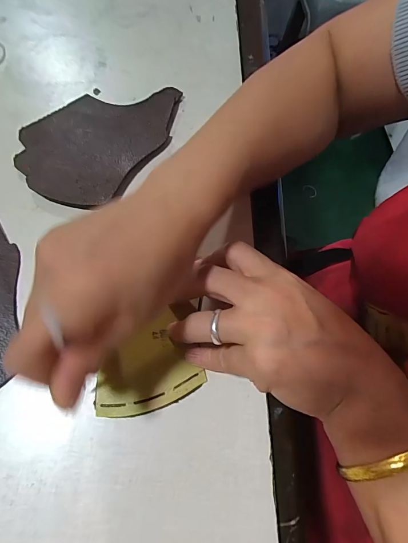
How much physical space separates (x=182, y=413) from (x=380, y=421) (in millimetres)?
121

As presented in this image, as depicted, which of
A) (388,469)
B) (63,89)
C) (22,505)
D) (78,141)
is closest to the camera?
(388,469)

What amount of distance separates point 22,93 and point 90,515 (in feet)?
1.237

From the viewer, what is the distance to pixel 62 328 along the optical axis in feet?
0.474

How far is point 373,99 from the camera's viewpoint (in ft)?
0.812

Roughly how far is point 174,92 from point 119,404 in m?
0.294

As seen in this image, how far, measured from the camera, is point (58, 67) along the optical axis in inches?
13.37

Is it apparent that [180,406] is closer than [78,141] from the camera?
Yes

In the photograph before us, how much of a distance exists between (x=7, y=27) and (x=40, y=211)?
0.846 feet

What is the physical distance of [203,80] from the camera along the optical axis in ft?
1.147

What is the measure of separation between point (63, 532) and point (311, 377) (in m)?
0.175

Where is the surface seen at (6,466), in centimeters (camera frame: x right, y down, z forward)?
(-12.6, 12.4, 20.7)

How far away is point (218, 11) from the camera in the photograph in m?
0.392

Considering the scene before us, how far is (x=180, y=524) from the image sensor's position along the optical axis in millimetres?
200

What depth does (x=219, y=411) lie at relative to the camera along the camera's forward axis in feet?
0.737

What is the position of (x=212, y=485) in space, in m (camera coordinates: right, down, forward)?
(0.006, 0.138, 0.208)

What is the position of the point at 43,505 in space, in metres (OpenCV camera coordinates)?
(-0.098, 0.143, 0.199)

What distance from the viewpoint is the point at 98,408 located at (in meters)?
0.218

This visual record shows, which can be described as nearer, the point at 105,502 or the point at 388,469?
the point at 388,469

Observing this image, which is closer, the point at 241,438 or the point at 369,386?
the point at 369,386

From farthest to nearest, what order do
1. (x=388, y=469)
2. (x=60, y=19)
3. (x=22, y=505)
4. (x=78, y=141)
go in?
(x=60, y=19) → (x=78, y=141) → (x=22, y=505) → (x=388, y=469)

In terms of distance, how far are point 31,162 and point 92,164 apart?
54mm

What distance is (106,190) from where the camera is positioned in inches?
10.98
